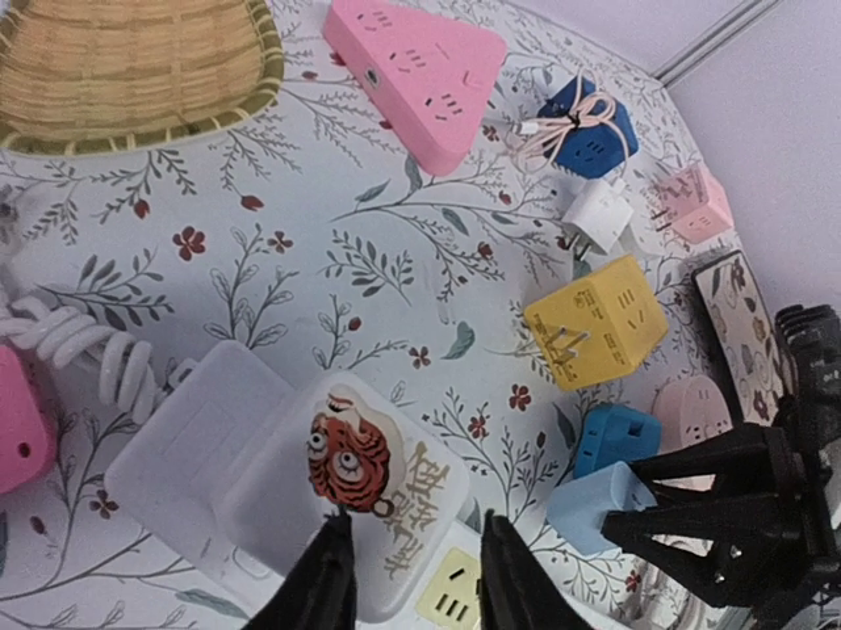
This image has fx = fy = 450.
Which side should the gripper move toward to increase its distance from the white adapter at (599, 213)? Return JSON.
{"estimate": "left"}
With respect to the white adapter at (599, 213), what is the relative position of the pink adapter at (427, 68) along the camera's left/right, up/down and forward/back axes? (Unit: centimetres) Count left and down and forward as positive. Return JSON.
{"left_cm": 12.6, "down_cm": -8.7, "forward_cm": -3.9}
